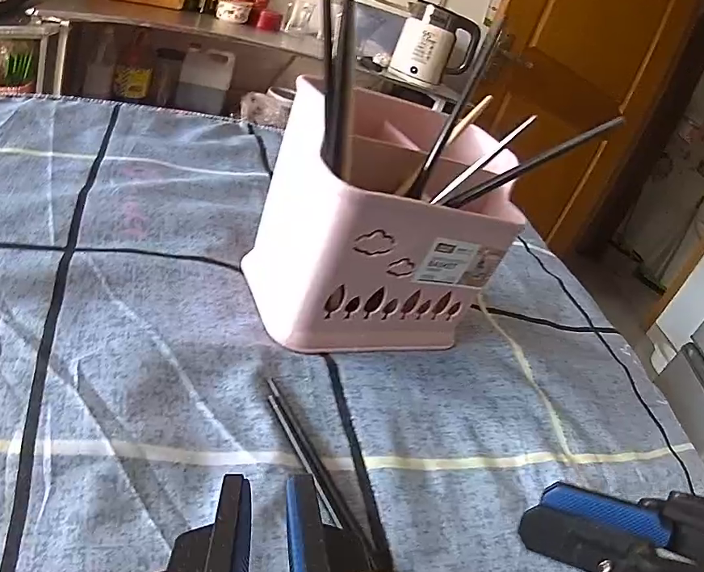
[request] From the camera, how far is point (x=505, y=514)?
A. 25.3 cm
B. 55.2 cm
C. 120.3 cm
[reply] A
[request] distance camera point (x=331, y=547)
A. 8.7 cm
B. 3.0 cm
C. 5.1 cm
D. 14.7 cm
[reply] A
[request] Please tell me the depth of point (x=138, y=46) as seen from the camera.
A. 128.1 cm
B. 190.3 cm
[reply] A
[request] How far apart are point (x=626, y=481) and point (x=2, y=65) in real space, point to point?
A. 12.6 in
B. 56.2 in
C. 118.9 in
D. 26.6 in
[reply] B
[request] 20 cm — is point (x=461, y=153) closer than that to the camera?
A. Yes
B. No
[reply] B
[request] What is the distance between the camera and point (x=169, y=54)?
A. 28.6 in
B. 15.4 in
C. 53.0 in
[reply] C
